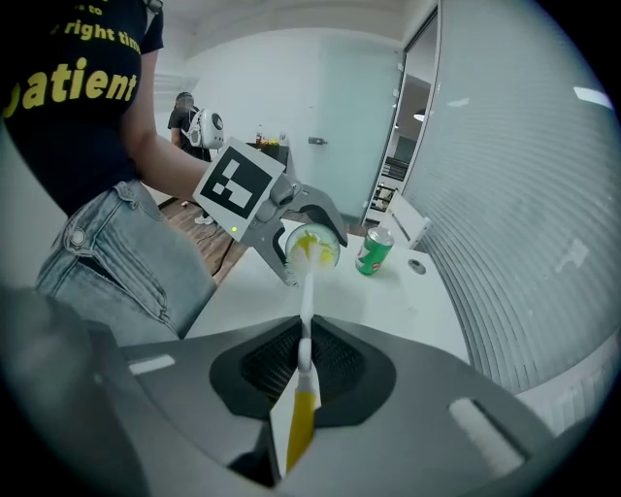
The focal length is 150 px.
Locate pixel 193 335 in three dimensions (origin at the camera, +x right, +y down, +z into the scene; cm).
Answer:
(-20.6, 16.5, 19.8)

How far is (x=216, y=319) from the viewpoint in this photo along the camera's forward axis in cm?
23.1

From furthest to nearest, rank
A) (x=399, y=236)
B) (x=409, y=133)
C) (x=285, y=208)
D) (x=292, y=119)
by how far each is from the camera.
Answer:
1. (x=409, y=133)
2. (x=292, y=119)
3. (x=399, y=236)
4. (x=285, y=208)

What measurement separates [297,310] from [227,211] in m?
0.22

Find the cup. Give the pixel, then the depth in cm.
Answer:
[312, 245], 18.1 cm

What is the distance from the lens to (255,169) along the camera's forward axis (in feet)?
0.42

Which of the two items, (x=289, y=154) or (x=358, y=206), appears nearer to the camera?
(x=289, y=154)

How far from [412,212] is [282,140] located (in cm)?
180.6

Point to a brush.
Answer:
(302,412)

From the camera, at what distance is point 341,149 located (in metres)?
1.61

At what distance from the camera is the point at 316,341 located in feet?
0.30

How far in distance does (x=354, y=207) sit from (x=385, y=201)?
620 mm

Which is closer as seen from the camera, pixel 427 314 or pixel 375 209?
pixel 427 314

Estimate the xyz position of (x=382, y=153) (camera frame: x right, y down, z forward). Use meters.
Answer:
(0.922, -1.116, 1.530)

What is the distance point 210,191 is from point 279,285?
0.788ft

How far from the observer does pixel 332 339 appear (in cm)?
7.5

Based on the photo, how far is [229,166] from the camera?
0.12 metres

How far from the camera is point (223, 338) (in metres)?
0.06

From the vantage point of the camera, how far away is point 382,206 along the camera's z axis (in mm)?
2252
